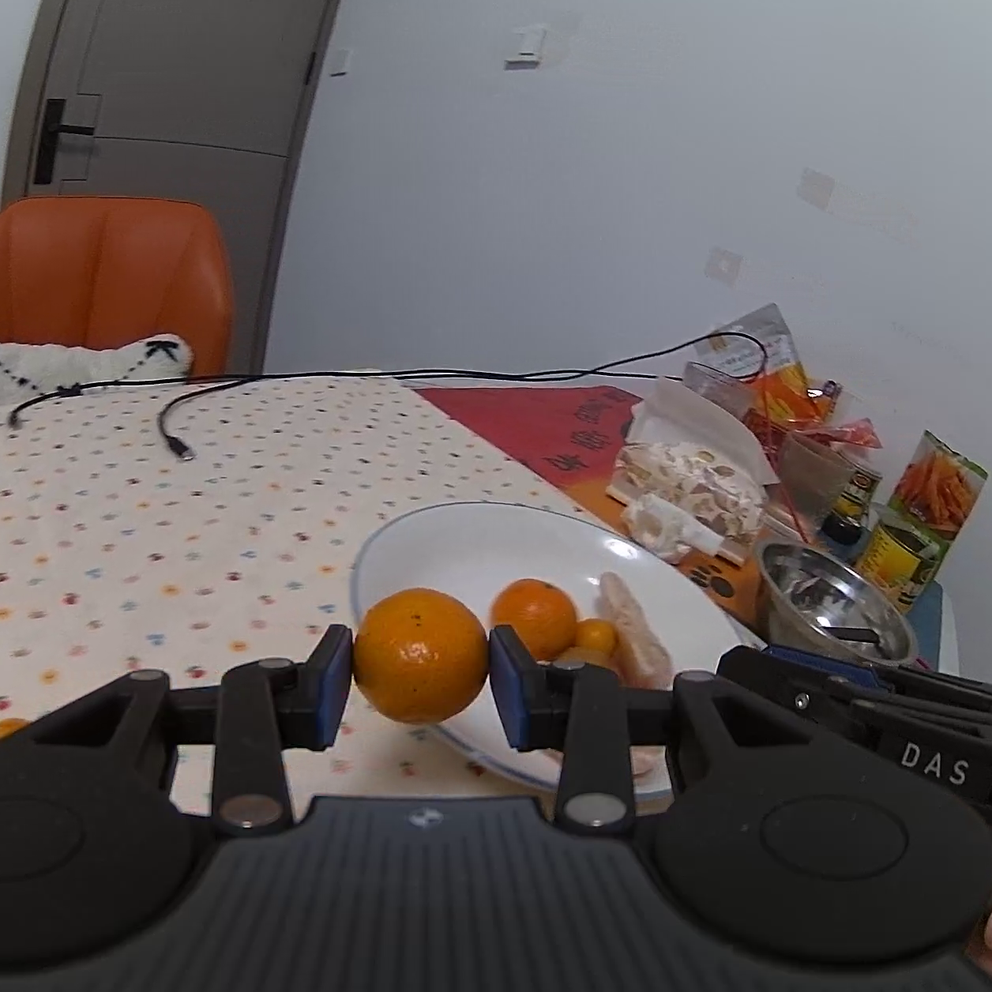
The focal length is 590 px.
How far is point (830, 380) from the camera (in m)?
0.685
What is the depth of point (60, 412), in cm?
41.8
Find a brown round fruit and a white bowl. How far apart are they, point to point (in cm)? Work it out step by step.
Brown round fruit: pixel (418, 661), depth ≈ 14.1 cm
White bowl: pixel (467, 550), depth ≈ 33.5 cm
Gap across the image ≈ 2.8 cm
Depth gap = 33.5 - 14.1 = 19.4 cm
Straight-line distance = √(gap across the image² + depth gap²) = √(2.8² + 19.4²) = 19.6 cm
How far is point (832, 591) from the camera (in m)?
0.379
